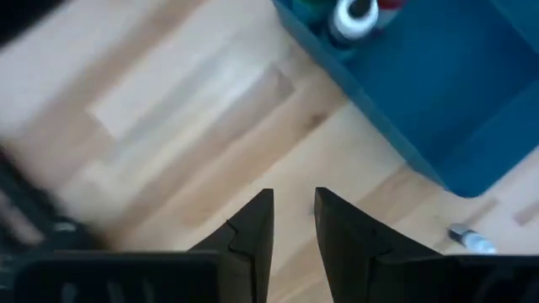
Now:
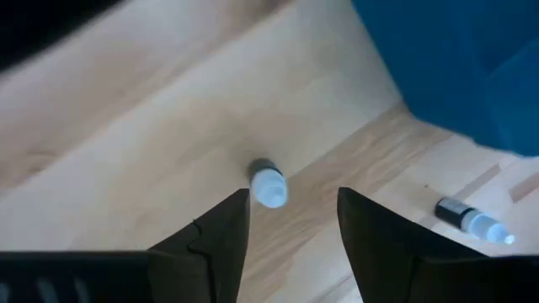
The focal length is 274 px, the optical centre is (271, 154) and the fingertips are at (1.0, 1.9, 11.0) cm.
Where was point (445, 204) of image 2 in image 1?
[453, 229]
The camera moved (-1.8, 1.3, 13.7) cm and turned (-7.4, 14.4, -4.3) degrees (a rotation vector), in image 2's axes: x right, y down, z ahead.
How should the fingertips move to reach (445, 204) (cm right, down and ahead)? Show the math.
In image 1: (453, 229)
Lens distortion: small
With the camera's turn undone = (453, 229) rotated by (7.4, -14.4, 4.3) degrees = (359, 195)
Disparity in x = 359 − 445 = -86 px
Pixels from centre = 359 − 271 = 88 px
Depth = (focal length × move right − pixels from centre × move ahead) / disparity = (274 × (-1.8) − 88 × 13.7) / (-86) = (-493.2 − 1205.6) / (-86) = -1698.8 / (-86) = 19.8 cm
Right of the camera ≈ 12.8 cm
Down from the camera ≈ 3.7 cm
Offset = (right, down, depth) − fingertips = (12.8, 3.7, 19.8) − (1.0, 1.9, 11.0) = (11.8, 1.8, 8.8) cm
Is that point where the fingertips would close? no
